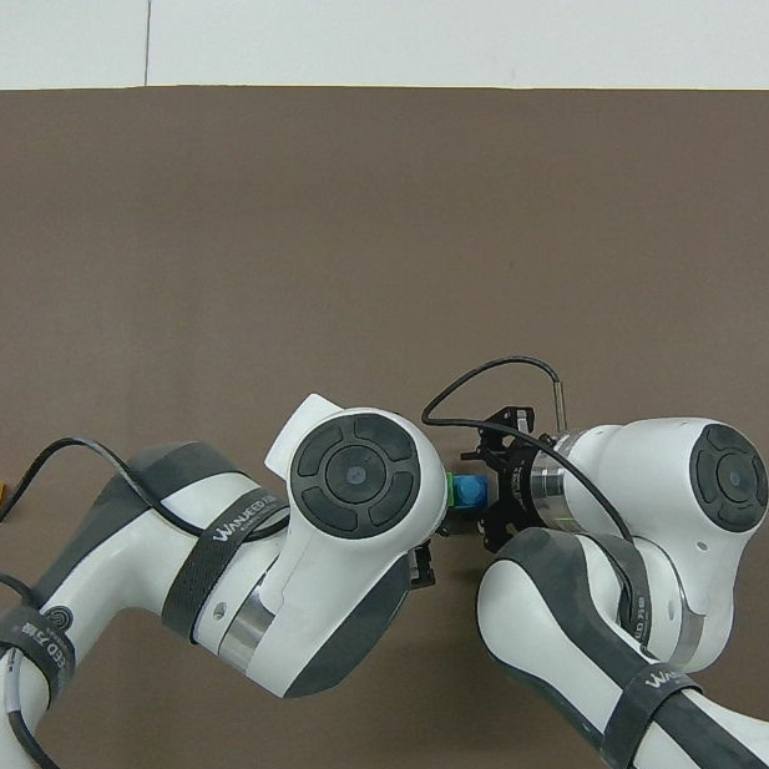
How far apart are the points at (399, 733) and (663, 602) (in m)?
0.391
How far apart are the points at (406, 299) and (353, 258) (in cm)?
7.2
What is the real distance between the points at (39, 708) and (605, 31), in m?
0.827
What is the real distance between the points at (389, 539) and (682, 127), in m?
0.633
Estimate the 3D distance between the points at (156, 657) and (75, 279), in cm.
39.3
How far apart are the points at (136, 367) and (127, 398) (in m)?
0.033
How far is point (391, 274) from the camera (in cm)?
87.9
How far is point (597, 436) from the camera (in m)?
0.623
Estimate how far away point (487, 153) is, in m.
0.893
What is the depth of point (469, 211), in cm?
88.9
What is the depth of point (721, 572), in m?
0.551
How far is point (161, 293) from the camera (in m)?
0.875
